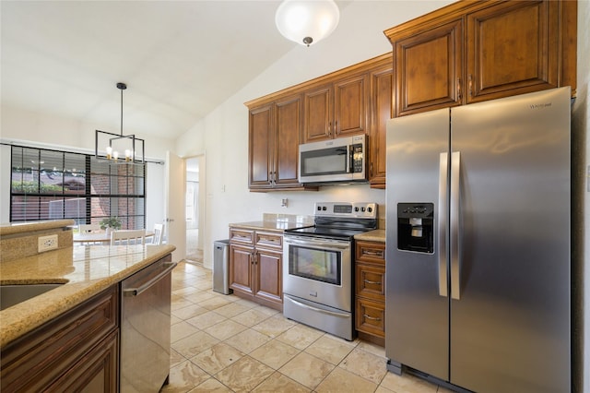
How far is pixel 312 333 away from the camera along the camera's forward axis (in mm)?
2463

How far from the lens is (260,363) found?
78.5 inches

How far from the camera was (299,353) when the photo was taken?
2.13 m

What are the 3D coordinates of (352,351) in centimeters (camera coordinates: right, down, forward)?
(48, 129, 218)

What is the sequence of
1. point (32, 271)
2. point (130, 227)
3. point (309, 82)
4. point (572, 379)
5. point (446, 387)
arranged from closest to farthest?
point (32, 271)
point (572, 379)
point (446, 387)
point (309, 82)
point (130, 227)

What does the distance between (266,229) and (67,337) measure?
216cm

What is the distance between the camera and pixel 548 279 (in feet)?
4.59

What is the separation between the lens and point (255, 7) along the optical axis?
280cm

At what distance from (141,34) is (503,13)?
3301 mm

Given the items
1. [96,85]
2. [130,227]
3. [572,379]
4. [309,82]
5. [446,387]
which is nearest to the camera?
[572,379]

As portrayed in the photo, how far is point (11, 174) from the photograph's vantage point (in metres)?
4.11

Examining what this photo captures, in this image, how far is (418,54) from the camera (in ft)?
6.47

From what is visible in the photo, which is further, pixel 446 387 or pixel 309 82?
pixel 309 82

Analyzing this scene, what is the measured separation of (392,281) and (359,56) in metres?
2.52

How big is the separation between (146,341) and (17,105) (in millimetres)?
4491

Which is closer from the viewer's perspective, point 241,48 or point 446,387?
point 446,387

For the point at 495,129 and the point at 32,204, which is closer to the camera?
the point at 495,129

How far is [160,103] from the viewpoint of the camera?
433 centimetres

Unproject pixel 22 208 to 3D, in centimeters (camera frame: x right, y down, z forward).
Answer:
(-443, 19, 424)

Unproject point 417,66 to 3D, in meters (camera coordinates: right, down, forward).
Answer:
(0.93, -0.99, 1.98)

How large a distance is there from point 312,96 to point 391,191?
162 cm

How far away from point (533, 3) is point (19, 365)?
2873 mm

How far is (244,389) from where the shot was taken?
5.67ft
